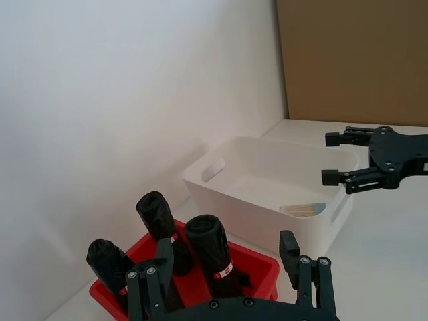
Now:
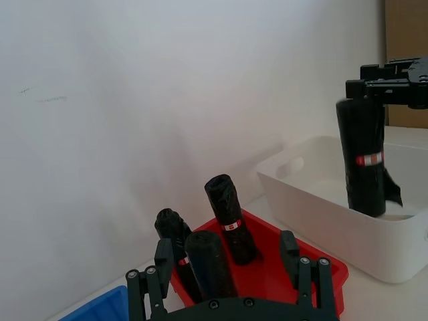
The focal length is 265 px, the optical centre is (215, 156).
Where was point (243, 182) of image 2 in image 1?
[169, 190]
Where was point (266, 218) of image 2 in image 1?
hidden
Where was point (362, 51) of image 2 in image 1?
[264, 55]
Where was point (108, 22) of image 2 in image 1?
out of view
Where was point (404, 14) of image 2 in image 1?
[293, 24]
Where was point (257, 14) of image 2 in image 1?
[168, 19]
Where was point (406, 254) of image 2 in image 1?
[320, 240]
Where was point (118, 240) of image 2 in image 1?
[36, 280]
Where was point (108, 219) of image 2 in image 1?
[19, 260]
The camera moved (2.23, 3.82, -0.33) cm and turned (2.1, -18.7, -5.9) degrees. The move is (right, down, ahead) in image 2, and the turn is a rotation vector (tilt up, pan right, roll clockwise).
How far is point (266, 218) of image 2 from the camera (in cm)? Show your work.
Match in image 1: hidden, so can't triangulate
Depth by eye ≈ 56.6 cm
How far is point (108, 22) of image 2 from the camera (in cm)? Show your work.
Match in image 1: out of view, so can't triangulate
Depth by eye ≈ 43.1 cm
